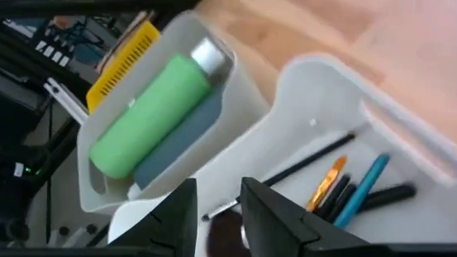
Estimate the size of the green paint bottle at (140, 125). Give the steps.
Real size ≈ 16.0 cm
Edges: (98, 168), (217, 49)
Size in the image = √((217 − 98)² + (168 − 49)²) = 168 px
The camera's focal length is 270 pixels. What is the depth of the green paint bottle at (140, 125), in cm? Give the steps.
Distance from the camera = focal length × real size / size in the image = 270 × 16.0 / 168 = 25.7 cm
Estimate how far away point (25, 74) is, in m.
0.407
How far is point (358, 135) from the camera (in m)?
0.192
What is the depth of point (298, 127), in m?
0.203
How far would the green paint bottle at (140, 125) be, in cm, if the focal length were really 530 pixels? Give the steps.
Distance from the camera = focal length × real size / size in the image = 530 × 16.0 / 168 = 50.5 cm
